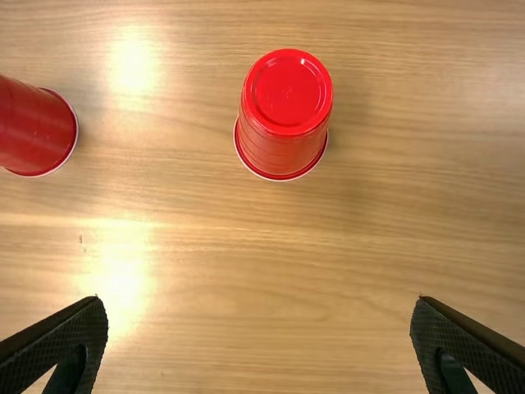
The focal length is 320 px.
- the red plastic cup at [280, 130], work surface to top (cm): 11.5
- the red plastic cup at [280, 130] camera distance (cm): 21.6
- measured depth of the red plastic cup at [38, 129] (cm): 29.2
